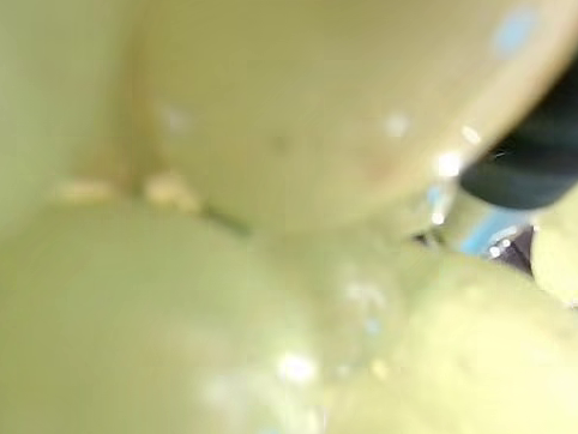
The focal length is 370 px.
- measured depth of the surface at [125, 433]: 3.4 centimeters.
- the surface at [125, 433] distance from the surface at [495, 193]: 6.2 centimeters.
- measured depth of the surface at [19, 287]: 3.9 centimeters.
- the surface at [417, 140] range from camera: 4.3 centimeters.
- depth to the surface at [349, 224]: 4.7 centimeters.
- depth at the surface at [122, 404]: 3.5 centimeters.
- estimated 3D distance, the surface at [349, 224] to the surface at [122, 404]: 3.0 centimeters.
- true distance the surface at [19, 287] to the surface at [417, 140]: 4.4 centimeters.
